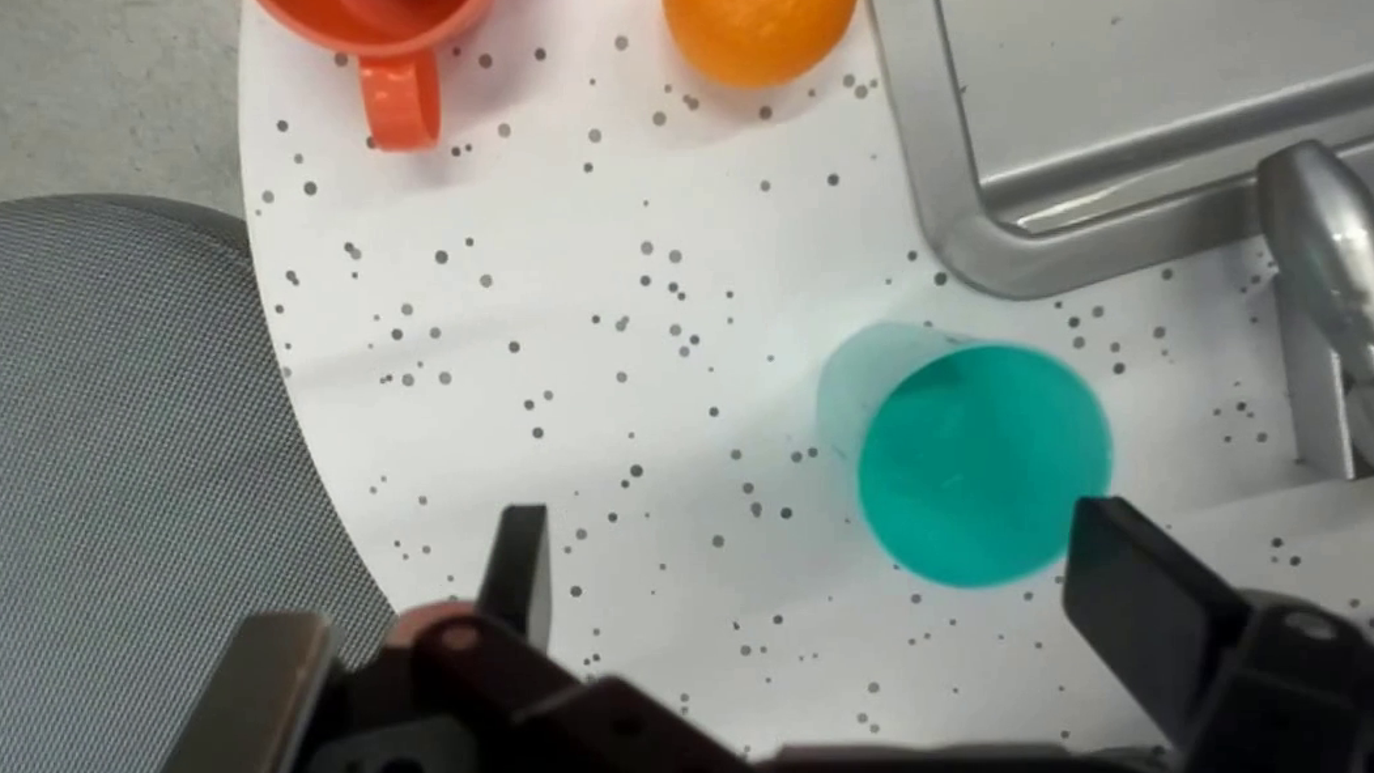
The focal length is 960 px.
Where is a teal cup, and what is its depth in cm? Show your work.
Pixel: (982, 468)
Edge pixels: (935, 580), (982, 340)
Apparent size = sqrt((982 - 935)^2 + (580 - 340)^2) = 245 px
Real size: about 4.7 cm
Depth = focal length * real size / apparent size = 960 * 4.7 / 245 = 18.4 cm
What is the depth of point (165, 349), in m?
0.338
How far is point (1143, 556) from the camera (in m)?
0.132
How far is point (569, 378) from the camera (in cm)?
24.9
